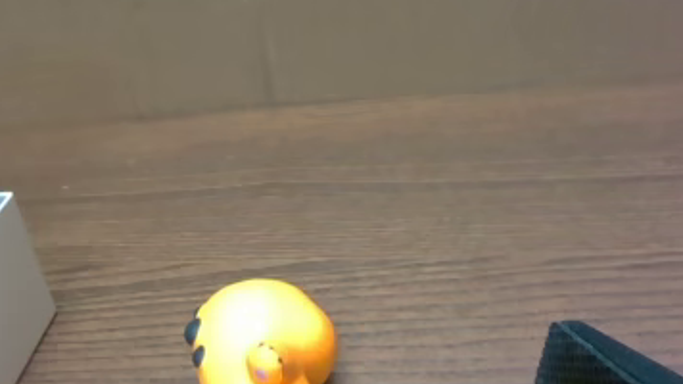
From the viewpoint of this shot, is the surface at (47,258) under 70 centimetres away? Yes.
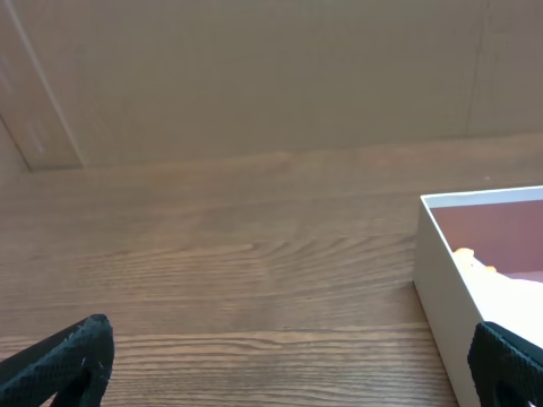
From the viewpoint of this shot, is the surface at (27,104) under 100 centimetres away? Yes.
